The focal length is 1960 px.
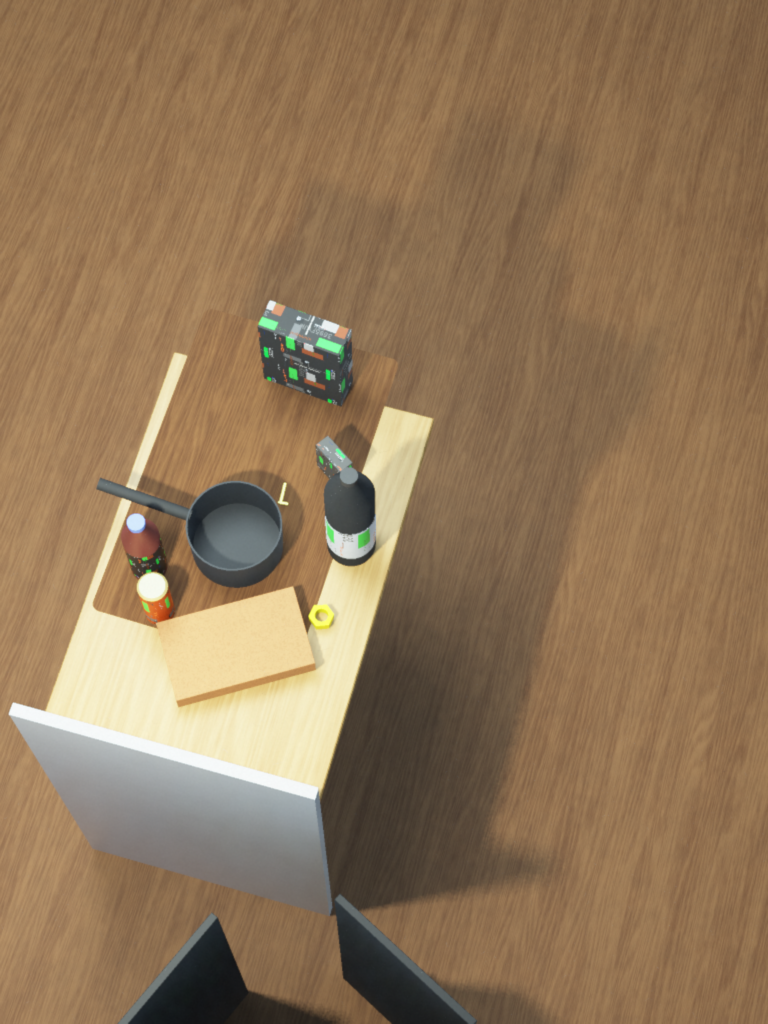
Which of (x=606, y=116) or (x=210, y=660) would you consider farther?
(x=606, y=116)

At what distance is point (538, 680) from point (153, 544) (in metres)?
1.233

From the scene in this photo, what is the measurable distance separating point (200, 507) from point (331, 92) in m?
1.743

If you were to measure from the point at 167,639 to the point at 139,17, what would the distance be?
84.75 inches

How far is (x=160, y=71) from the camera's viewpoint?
491.1 cm

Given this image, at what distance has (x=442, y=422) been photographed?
4548 millimetres

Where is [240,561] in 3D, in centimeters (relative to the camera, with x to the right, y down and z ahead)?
(-25.7, 8.9, 352.0)

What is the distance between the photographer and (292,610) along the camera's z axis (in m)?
3.445

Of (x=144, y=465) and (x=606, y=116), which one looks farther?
(x=606, y=116)

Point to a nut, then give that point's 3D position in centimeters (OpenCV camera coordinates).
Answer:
[321, 610], at (-11.1, 17.5, 347.7)

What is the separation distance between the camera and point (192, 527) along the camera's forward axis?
3.505 m

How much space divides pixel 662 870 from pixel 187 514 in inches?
54.74

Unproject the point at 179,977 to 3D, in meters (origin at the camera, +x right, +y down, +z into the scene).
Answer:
(-0.347, 0.790, 3.329)

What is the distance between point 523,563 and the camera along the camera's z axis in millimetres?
4416

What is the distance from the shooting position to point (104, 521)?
445.3 cm

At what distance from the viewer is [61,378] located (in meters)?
4.588

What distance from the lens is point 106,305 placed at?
466.1 centimetres

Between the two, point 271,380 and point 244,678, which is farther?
point 271,380
